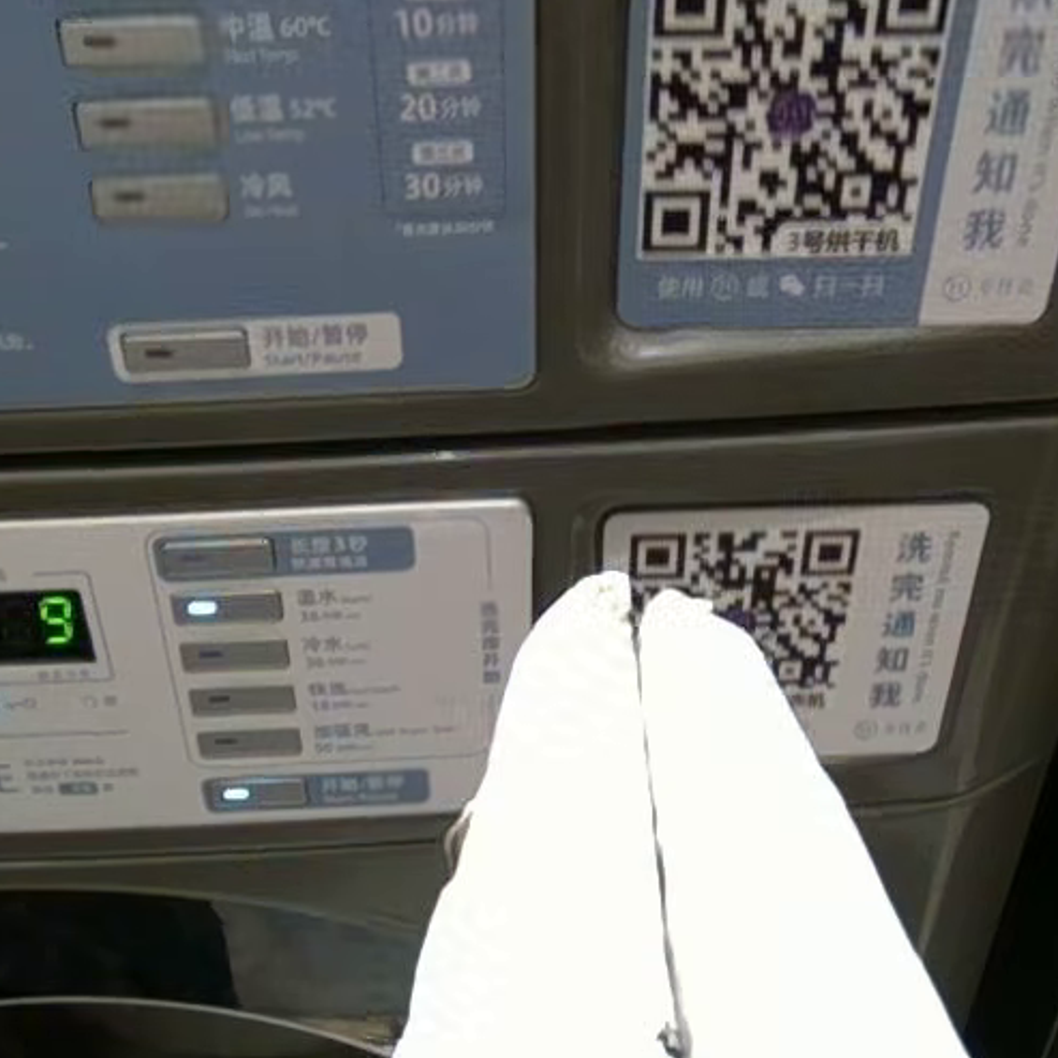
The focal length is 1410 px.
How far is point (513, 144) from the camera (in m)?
0.290
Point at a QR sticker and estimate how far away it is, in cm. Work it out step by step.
Pixel: (795, 39)
Opposite edges: (644, 106), (936, 106)
Size in the image = 936 − 644 = 292 px
Real size ≈ 6.3 cm
Depth = focal length × real size / size in the image = 1410 × 6.3 / 292 = 30.4 cm
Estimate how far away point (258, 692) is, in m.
0.381
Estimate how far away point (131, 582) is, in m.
0.356
